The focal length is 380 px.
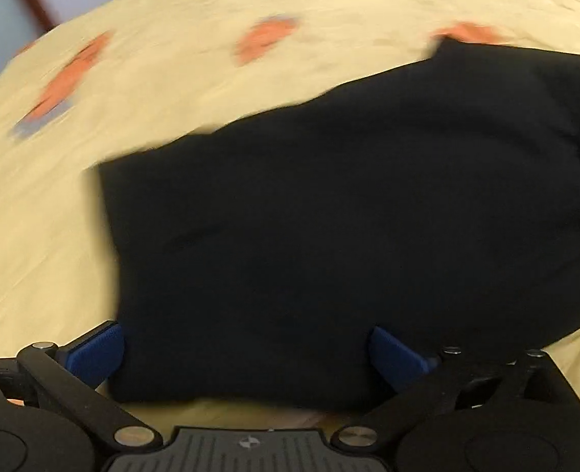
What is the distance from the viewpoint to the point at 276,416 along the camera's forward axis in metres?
0.139

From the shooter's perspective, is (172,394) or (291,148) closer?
(172,394)

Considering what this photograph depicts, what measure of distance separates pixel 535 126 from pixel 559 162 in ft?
0.108

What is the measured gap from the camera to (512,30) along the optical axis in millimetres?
291

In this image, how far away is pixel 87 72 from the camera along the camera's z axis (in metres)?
0.376

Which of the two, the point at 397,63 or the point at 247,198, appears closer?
the point at 247,198

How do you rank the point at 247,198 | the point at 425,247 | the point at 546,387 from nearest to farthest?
the point at 546,387 → the point at 425,247 → the point at 247,198

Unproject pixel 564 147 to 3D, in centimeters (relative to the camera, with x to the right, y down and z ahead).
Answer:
(16.3, -5.1, 17.7)

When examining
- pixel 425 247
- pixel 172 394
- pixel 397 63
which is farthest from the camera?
pixel 397 63

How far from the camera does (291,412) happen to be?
0.454 feet

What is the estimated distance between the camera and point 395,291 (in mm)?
156

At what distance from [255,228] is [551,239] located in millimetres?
144

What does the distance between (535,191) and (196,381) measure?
0.182m

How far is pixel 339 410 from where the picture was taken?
13.3 cm

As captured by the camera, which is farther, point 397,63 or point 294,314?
point 397,63

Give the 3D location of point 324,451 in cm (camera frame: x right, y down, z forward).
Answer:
(0.7, 3.6, 5.6)

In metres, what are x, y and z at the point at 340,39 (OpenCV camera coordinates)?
(0.050, -0.179, 0.315)

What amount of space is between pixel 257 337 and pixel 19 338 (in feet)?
0.542

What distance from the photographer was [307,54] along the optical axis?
30.5 centimetres

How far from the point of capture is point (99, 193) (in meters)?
0.243

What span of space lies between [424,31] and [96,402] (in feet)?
1.209

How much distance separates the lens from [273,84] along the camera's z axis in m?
0.286

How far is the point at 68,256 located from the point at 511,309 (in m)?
0.256
